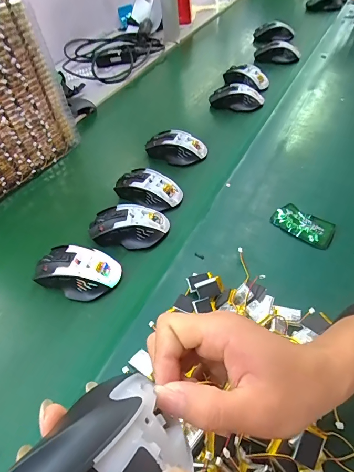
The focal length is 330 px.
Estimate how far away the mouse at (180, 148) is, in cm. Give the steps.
Edges: (150, 139), (205, 158)
Physical size: about 10.9 cm
Size in the image = sqrt((205 - 150)^2 + (158 - 139)^2) = 58 px
Distance from the camera = focal length * physical size / size in the image = 330 * 10.9 / 58 = 62.0 cm
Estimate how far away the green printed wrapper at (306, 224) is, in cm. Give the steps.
Edges: (274, 211), (332, 239)
Physical size: about 9.2 cm
Size in the image = sqrt((332 - 274)^2 + (239 - 211)^2) = 64 px
Distance from the camera = focal length * physical size / size in the image = 330 * 9.2 / 64 = 47.4 cm
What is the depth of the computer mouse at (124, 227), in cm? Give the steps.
Edges: (92, 222), (168, 233)
Physical size: about 11.4 cm
Size in the image = sqrt((168 - 92)^2 + (233 - 222)^2) = 77 px
Distance from the camera = focal length * physical size / size in the image = 330 * 11.4 / 77 = 48.9 cm
